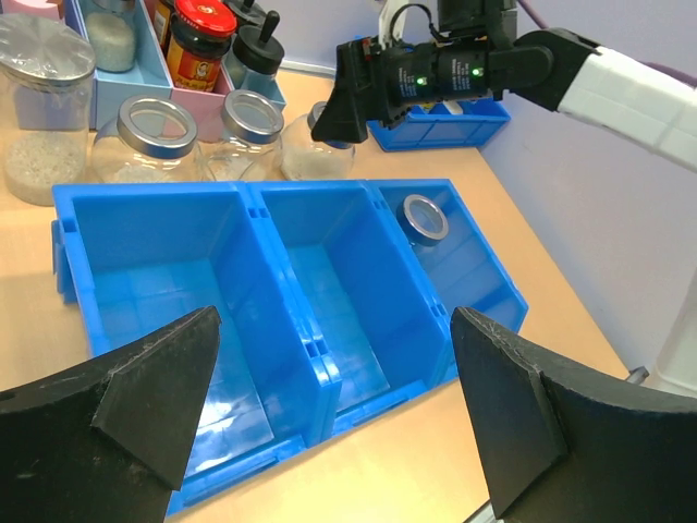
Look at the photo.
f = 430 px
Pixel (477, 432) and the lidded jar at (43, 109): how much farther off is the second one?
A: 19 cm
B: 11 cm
A: 19 cm
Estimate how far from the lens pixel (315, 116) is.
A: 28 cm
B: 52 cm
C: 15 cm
B: 52 cm
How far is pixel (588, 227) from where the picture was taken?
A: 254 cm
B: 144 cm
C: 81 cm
C: 81 cm
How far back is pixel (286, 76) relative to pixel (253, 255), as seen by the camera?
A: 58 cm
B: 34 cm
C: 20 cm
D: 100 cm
B: 34 cm
